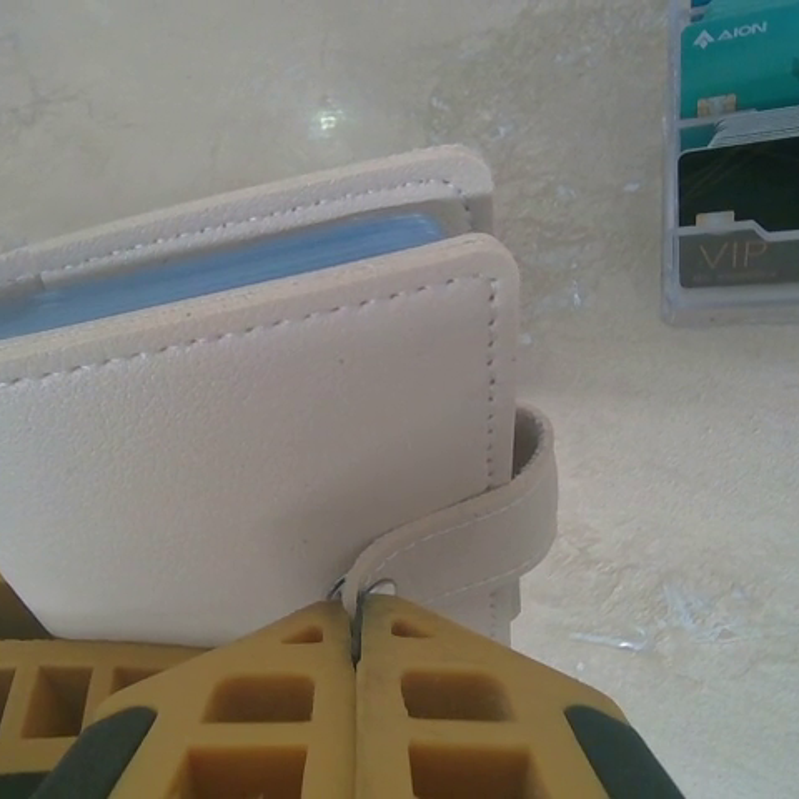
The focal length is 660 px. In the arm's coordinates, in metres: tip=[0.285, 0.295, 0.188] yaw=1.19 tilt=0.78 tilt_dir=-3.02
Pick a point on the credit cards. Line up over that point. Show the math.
Credit cards: at (147, 283)
Going straight down, the gripper lands at: (564, 564)
Offset right in the picture ≈ -0.014 m
Offset up in the picture ≈ 0.044 m
Picture right, in the arm's axes = (cos(yaw), sin(yaw)) = (cos(1.19), sin(1.19)) = (0.372, 0.928)
Picture up, in the arm's axes = (-sin(yaw), cos(yaw)) = (-0.928, 0.372)
Move = offset right · picture right + offset up · picture up = -0.014 · (0.372, 0.928) + 0.044 · (-0.928, 0.372) = (-0.046, 0.003) m
New position = tip + move = (0.285, 0.295) + (-0.046, 0.003) = (0.239, 0.298) m
Length of the move = √((-0.046)² + 0.003²) = 0.046 m
Already lined up (within 0.02 m)? 0.046 ≥ 0.02, so no
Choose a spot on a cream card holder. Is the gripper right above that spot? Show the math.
Cream card holder: at (230, 433)
Going straight down, the gripper lands at: (564, 564)
Offset right in the picture ≈ -0.004 m
Offset up in the picture ≈ 0.026 m
Picture right, in the arm's axes = (cos(yaw), sin(yaw)) = (cos(1.19), sin(1.19)) = (0.372, 0.928)
Picture up, in the arm's axes = (-sin(yaw), cos(yaw)) = (-0.928, 0.372)
Move = offset right · picture right + offset up · picture up = -0.004 · (0.372, 0.928) + 0.026 · (-0.928, 0.372) = (-0.026, 0.006) m
New position = tip + move = (0.285, 0.295) + (-0.026, 0.006) = (0.259, 0.301) m
Length of the move = √((-0.026)² + 0.006²) = 0.027 m
Lined up (within 0.02 m)? 0.027 ≥ 0.02, so no
